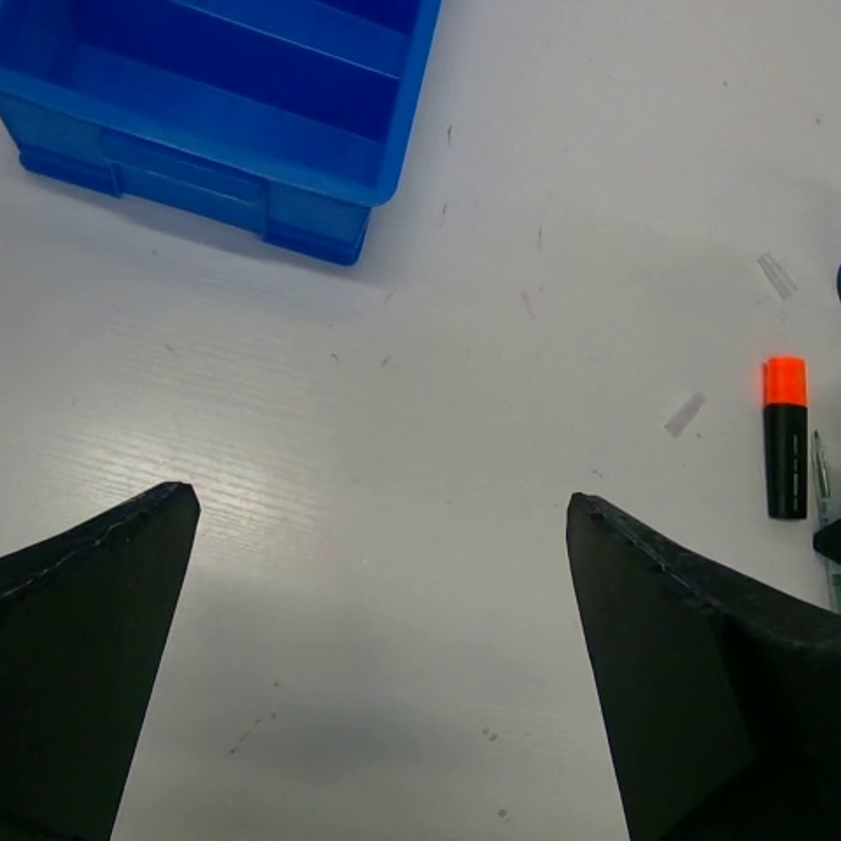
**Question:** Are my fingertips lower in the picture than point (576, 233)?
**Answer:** Yes

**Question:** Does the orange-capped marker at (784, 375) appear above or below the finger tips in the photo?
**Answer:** Above

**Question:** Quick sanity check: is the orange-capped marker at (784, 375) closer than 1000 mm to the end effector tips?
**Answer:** Yes

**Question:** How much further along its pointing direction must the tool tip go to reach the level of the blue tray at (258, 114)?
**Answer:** About 316 mm

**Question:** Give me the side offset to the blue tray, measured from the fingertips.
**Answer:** Left: 83 mm

